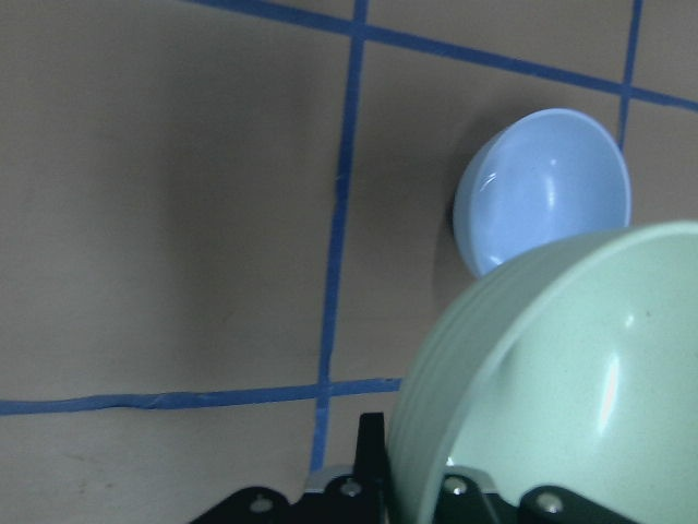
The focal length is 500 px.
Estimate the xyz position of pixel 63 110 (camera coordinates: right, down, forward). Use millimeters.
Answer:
(-156, -81, 271)

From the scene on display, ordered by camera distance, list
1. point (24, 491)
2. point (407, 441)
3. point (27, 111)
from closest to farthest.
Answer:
point (407, 441) < point (27, 111) < point (24, 491)

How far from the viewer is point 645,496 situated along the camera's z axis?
7.38 inches

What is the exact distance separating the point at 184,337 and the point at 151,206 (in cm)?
8.2

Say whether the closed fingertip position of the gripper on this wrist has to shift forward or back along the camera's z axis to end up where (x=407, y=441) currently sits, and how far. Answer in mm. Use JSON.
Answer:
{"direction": "back", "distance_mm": 32}

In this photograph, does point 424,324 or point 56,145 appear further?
point 424,324

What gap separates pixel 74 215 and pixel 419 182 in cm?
21.6

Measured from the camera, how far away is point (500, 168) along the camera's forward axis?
0.353m

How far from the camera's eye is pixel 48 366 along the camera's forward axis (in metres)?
0.285

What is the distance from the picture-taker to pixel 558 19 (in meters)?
0.381

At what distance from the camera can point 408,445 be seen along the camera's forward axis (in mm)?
127

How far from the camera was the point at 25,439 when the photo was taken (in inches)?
11.21

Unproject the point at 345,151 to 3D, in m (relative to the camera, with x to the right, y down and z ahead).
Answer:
(-0.006, -0.072, 0.331)

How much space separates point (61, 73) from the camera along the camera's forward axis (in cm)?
26.8

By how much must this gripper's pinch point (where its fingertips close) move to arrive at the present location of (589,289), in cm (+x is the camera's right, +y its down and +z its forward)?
(7.1, -4.8, 1.7)

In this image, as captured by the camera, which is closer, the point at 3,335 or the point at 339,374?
the point at 3,335

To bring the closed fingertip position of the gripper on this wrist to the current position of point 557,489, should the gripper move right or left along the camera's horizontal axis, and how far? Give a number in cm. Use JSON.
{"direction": "right", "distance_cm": 3.3}

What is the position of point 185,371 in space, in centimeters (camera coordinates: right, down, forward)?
(-10.4, 6.9, 31.3)

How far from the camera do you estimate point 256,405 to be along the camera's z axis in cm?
33.3

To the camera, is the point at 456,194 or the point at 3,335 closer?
the point at 3,335

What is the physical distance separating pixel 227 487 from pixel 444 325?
252mm

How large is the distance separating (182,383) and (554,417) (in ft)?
0.724

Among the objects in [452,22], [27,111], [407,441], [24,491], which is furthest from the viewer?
[452,22]

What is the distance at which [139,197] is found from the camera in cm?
29.1

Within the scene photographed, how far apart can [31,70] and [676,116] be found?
487 mm

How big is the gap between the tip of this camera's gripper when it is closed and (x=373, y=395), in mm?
207

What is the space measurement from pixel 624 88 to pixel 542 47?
90mm
